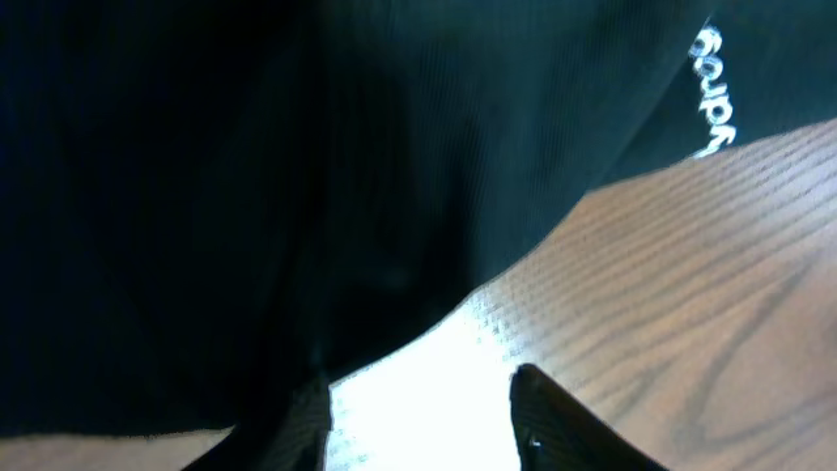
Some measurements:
From the hand camera's perspective, the black fabric seen at 292,162 is offset from the gripper centerline by 4 cm up.
From the hand's current position, the black fabric seen at 292,162 is to the left.
